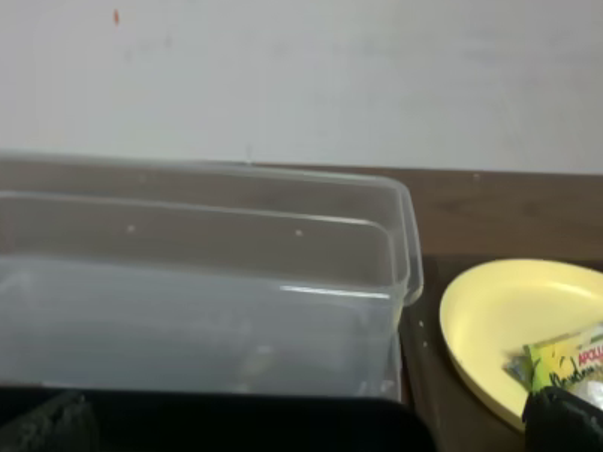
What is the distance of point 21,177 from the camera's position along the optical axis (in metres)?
0.37

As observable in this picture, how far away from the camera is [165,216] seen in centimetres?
36.6

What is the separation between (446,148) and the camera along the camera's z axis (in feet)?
1.99

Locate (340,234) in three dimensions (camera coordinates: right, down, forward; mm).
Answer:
(28, 6, 351)

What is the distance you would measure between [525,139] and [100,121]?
0.52 metres

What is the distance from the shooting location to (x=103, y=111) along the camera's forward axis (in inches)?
23.18

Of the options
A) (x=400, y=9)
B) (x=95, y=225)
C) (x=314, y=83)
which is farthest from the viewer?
(x=314, y=83)

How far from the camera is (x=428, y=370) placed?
316 mm

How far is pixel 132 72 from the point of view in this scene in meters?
0.57

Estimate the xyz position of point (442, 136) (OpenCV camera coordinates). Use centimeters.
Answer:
(17.3, -10.9, 59.9)

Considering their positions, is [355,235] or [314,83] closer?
[355,235]

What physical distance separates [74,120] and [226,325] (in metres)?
0.45

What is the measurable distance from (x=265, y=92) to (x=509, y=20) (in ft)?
0.92

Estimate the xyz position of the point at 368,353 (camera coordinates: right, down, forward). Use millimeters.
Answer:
(35, 66, 248)

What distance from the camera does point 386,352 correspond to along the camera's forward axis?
25.2 cm

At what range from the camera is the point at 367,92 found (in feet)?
1.88

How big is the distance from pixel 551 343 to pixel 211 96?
44.2 centimetres

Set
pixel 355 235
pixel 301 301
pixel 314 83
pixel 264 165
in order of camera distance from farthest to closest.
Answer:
pixel 264 165, pixel 314 83, pixel 355 235, pixel 301 301

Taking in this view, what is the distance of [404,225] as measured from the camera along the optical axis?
0.903ft

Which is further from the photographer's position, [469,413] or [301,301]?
[469,413]

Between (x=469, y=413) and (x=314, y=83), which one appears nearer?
(x=469, y=413)

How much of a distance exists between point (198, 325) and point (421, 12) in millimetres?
437
